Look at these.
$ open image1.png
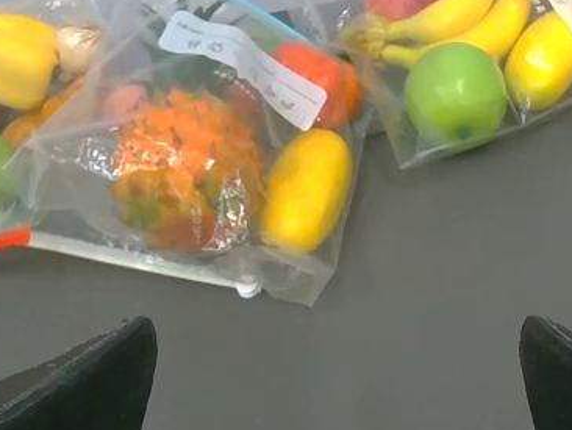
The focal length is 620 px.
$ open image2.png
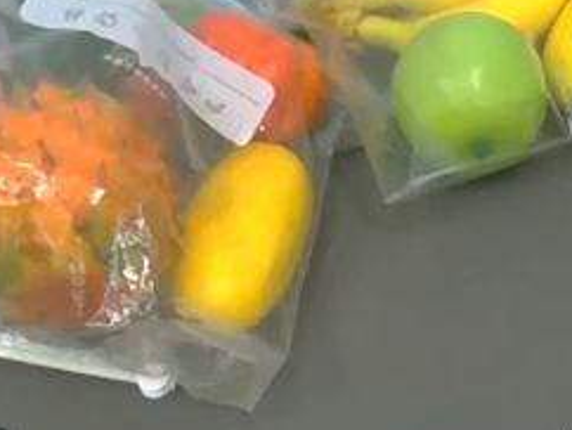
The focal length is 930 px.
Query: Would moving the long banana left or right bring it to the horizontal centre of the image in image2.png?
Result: left
